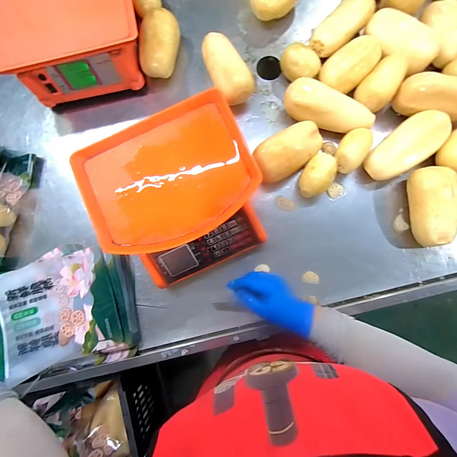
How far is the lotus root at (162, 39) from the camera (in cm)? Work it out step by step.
Edges: (161, 7), (157, 78)
Physical span ≈ 15.3 cm
Apparent span = √((161 - 157)² + (78 - 7)²) = 71 px
Focal length ≈ 250 px
Depth = focal length × physical span / apparent span = 250 × 15.3 / 71 = 53.9 cm
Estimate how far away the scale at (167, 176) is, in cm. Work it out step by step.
Edges: (95, 236), (255, 160)
Physical span ≈ 32.8 cm
Apparent span = √((255 - 95)² + (236 - 160)²) = 177 px
Depth = focal length × physical span / apparent span = 250 × 32.8 / 177 = 46.3 cm
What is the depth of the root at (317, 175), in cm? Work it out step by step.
Edges: (331, 155), (303, 197)
Physical span ≈ 10.1 cm
Apparent span = √((331 - 303)² + (197 - 155)²) = 50 px
Depth = focal length × physical span / apparent span = 250 × 10.1 / 50 = 50.5 cm
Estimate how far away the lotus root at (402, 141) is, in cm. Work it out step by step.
Edges: (371, 177), (447, 114)
Physical span ≈ 19.5 cm
Apparent span = √((447 - 371)² + (177 - 114)²) = 99 px
Depth = focal length × physical span / apparent span = 250 × 19.5 / 99 = 49.2 cm
